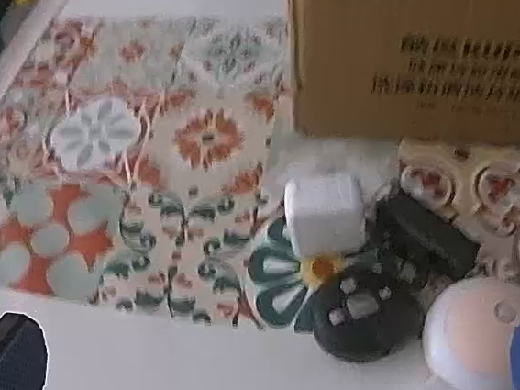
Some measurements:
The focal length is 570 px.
### Poking the cardboard box at pixel <459, 4> so it moves toward the image's vertical centre line: left or right side?
(a) right
(b) left
(a) right

### With a close-up lens at one fixed working distance, which of the white cube charger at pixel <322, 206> or the cardboard box at pixel <459, 4> would take more scanning to image completely?
(a) the white cube charger
(b) the cardboard box
(b) the cardboard box

### Would a gripper nudging the cardboard box at pixel <459, 4> straight to the image's vertical midline push it left or right?
(a) right
(b) left
(b) left

### Suppose a drawer is sized exactly for the cardboard box at pixel <459, 4>. Could the white cube charger go in it?
(a) no
(b) yes
(b) yes

